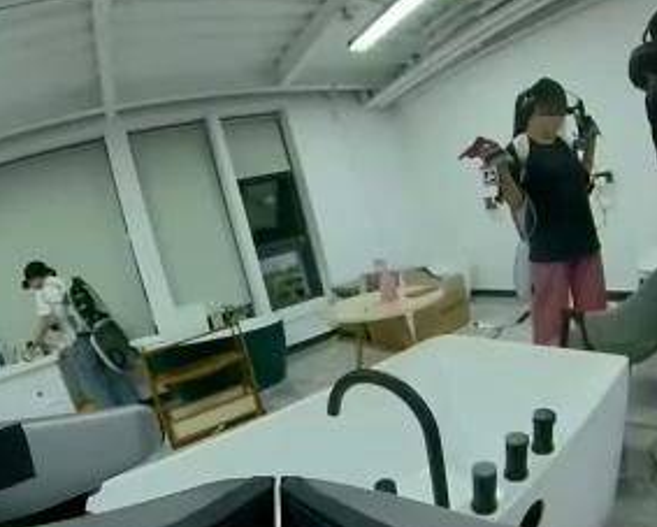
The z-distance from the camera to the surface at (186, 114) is 3.1 meters.
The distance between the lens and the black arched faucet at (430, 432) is 0.5 meters.
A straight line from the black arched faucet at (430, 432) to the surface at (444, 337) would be 1.0 meters long.
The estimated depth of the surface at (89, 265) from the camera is 2.7 meters.
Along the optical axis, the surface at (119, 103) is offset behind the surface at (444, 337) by 1.2 meters.
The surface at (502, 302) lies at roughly 3.3 meters from the camera.
